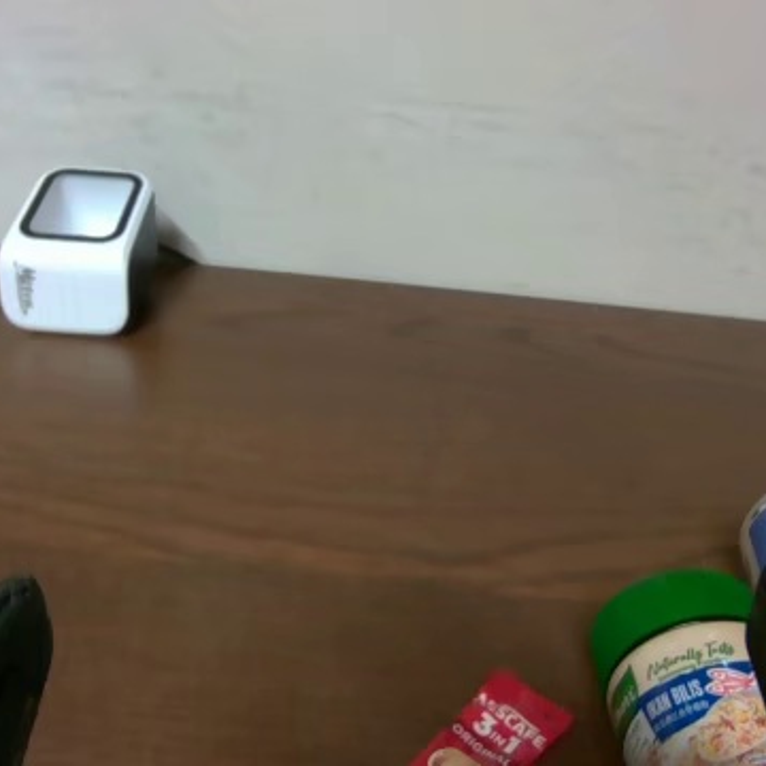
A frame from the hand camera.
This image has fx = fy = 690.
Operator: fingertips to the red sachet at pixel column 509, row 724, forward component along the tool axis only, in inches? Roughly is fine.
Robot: 4 in.
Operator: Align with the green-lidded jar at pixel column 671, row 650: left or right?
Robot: Right.
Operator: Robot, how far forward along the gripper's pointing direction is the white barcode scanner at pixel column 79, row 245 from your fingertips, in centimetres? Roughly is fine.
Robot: 38 cm.
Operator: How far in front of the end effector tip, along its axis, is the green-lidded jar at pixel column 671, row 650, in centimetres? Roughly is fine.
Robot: 10 cm.
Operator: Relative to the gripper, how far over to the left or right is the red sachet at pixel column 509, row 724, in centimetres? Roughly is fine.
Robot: Right by 4 cm.
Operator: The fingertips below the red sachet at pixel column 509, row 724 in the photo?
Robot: No.
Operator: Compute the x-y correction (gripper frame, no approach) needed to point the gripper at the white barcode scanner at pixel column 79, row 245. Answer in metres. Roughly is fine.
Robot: Left by 0.21 m / down by 0.04 m.
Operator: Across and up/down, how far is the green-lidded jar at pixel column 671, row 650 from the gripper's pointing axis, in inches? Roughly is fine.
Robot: Right by 4 in / down by 4 in.
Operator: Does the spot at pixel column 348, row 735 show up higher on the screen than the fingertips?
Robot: No.
